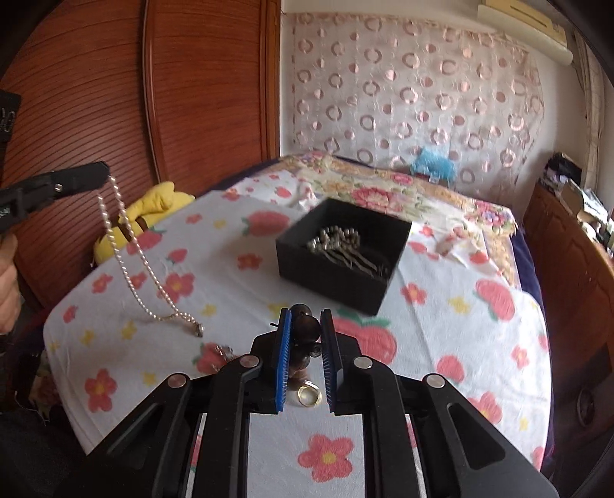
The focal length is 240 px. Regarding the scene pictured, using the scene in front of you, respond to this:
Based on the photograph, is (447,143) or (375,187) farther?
(447,143)

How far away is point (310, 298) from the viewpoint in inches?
10.47

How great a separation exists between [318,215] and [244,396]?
0.281 meters

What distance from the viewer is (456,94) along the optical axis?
4.053ft

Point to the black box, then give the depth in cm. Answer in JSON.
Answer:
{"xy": [342, 253], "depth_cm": 28.5}

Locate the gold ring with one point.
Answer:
[309,395]

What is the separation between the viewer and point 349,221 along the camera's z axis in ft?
1.094

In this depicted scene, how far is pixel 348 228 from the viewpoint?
338 millimetres

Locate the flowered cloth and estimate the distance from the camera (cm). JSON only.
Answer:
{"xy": [441, 345], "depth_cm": 21.1}

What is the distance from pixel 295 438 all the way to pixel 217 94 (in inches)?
47.58

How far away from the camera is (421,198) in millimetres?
1093

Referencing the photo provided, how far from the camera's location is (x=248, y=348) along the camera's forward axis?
0.708 feet

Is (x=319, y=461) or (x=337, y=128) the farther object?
(x=337, y=128)

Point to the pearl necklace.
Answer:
(144,261)

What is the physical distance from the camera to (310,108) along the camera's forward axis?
6.210 feet

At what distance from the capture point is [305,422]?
0.529 feet

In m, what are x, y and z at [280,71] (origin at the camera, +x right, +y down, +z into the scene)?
(-0.245, -1.804, 1.745)

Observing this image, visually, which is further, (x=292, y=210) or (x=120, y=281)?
(x=292, y=210)

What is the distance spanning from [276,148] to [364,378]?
2457 mm

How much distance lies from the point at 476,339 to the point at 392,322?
0.362 ft

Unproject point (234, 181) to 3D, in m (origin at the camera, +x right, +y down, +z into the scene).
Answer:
(-0.334, -0.362, 1.038)
